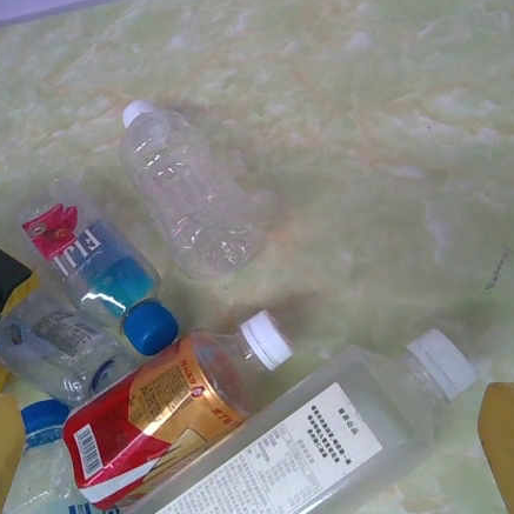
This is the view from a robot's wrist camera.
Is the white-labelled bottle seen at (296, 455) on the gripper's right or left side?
right
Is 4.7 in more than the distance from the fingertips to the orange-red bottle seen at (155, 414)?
no
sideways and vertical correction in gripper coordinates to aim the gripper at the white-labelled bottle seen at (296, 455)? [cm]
right by 2.3; down by 10.0
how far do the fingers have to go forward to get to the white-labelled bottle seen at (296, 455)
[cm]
7.1
